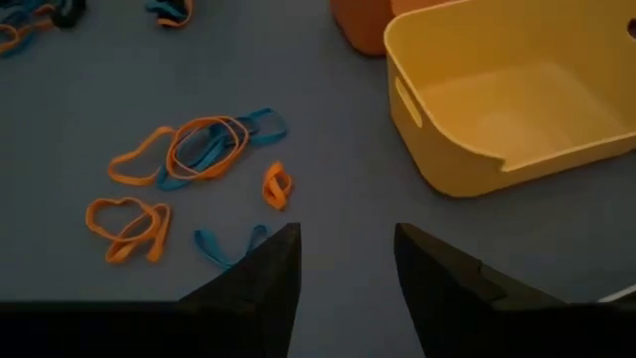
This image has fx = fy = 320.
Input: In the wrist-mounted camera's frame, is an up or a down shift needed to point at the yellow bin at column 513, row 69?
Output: Up
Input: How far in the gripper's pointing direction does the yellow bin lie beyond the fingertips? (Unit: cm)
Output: 23.5 cm
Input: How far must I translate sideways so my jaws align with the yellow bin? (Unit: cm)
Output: Right by 17.6 cm
